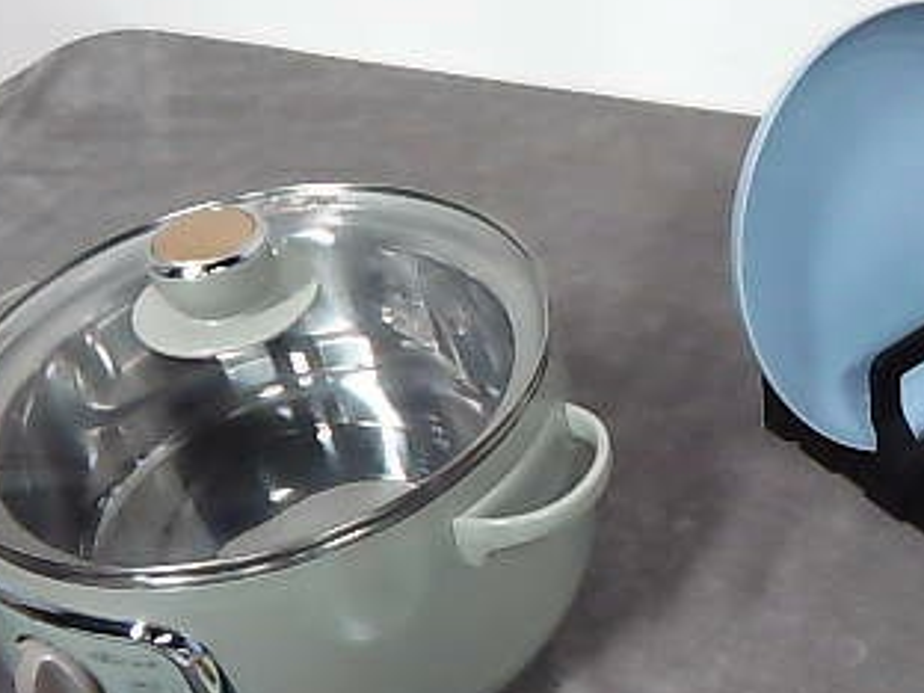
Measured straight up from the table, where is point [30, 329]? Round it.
It's 0.13 meters up.
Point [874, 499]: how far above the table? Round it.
Its height is 0.00 meters.
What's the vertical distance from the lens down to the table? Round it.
The camera is at 0.45 meters.
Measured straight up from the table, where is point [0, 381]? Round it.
It's 0.13 meters up.
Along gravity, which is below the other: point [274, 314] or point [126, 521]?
It's point [126, 521].
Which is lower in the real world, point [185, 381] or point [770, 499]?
It's point [770, 499].
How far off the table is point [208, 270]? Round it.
Its height is 0.19 meters.
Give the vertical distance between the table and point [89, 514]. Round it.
It's 0.07 meters up.
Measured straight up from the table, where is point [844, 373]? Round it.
It's 0.05 meters up.
